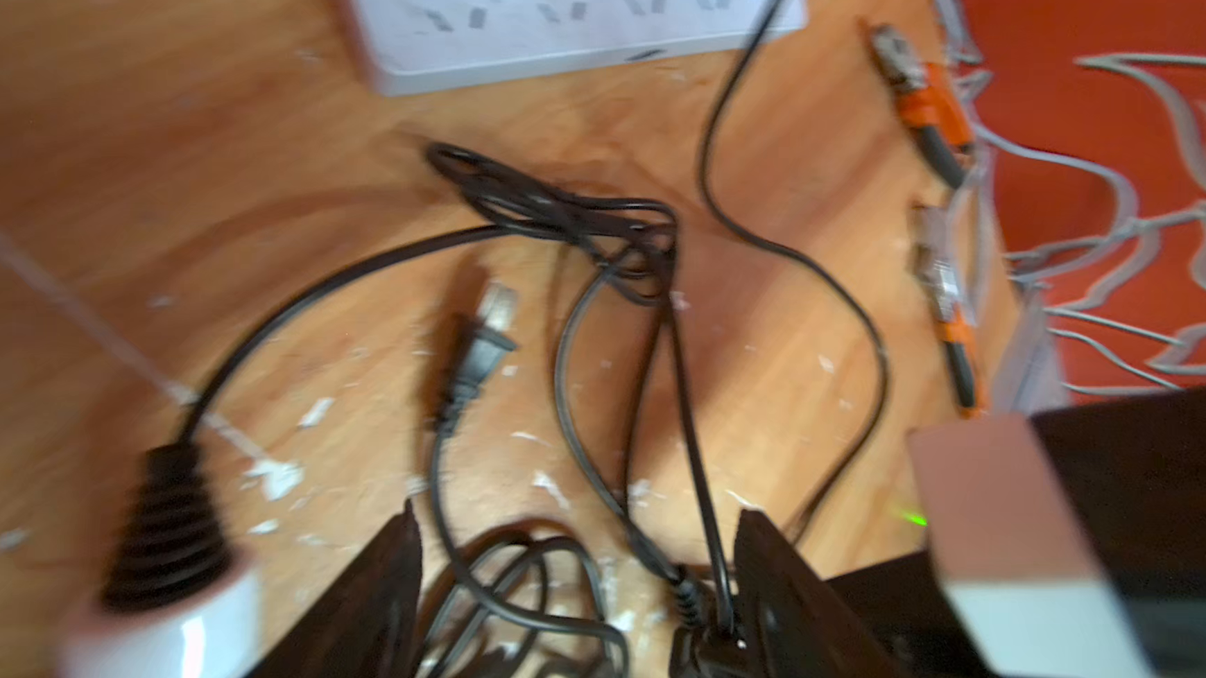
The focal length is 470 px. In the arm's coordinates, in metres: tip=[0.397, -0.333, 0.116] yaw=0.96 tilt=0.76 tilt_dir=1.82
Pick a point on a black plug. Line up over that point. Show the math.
Black plug: pixel (481, 347)
Where the gripper would land: (452, 442)
Error right in the picture: about 0.005 m
Error up in the picture: about 0.031 m
Picture right, in the arm's axes = (cos(yaw), sin(yaw)) = (cos(0.96), sin(0.96)) = (0.574, 0.819)
Picture up, in the arm's axes = (-sin(yaw), cos(yaw)) = (-0.819, 0.574)
Move = error right * picture right + error up * picture up = 0.005 * (0.574, 0.819) + 0.031 * (-0.819, 0.574) = (-0.023, 0.022) m
Goal = tip + move = (0.397, -0.333) + (-0.023, 0.022) = (0.374, -0.311) m
Distance to move = sqrt((-0.023)^2 + 0.022^2) = 0.032 m
Lined up before the move (within 0.02 m)? 0.032 >= 0.02, so no
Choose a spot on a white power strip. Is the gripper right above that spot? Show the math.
White power strip: pixel (481, 3)
Where the gripper would land: (452, 442)
Error right in the picture: about 0.000 m
Error up in the picture: about 0.141 m
Picture right, in the arm's axes = (cos(yaw), sin(yaw)) = (cos(0.96), sin(0.96)) = (0.574, 0.819)
Picture up, in the arm's axes = (-sin(yaw), cos(yaw)) = (-0.819, 0.574)
Move = error right * picture right + error up * picture up = 0.000 * (0.574, 0.819) + 0.141 * (-0.819, 0.574) = (-0.115, 0.081) m
Goal = tip + move = (0.397, -0.333) + (-0.115, 0.081) = (0.282, -0.252) m
Distance to move = sqrt((-0.115)^2 + 0.081^2) = 0.141 m
Lined up (within 0.02 m)? 0.141 >= 0.02, so no
